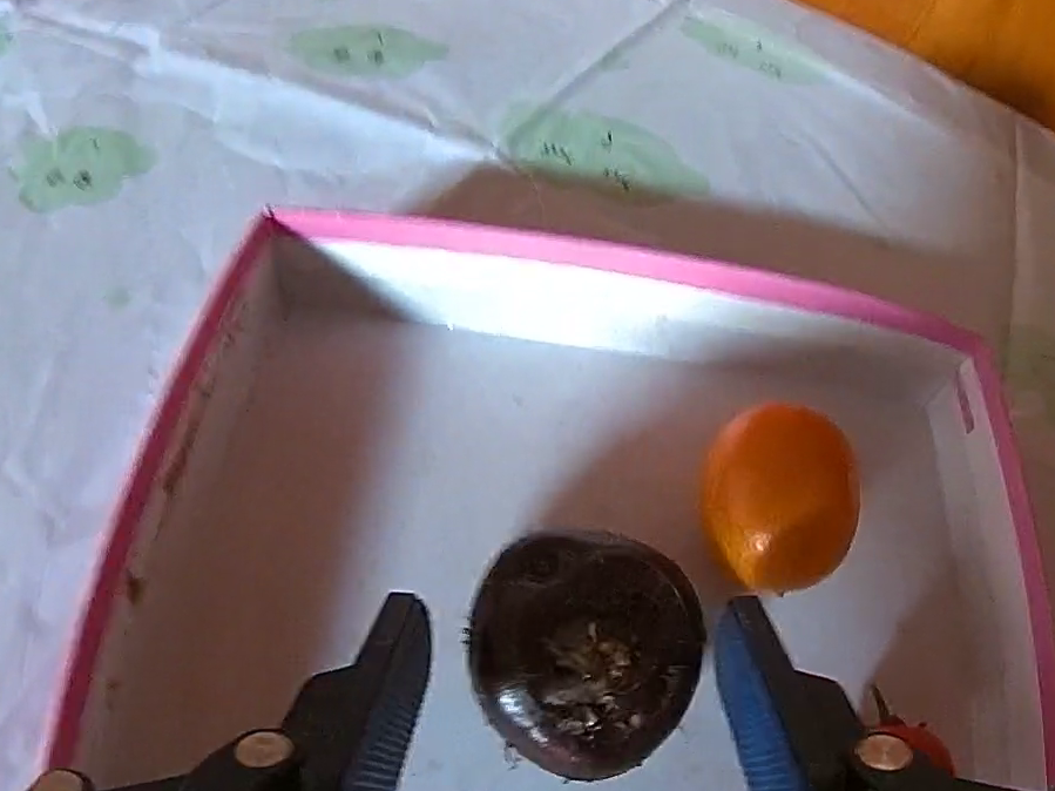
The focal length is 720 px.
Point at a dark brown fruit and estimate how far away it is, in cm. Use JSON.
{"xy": [585, 650], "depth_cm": 10.9}
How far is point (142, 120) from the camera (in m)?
0.215
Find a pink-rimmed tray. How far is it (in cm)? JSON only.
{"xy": [623, 264], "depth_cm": 16.4}
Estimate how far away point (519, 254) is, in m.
0.162
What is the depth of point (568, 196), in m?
0.210
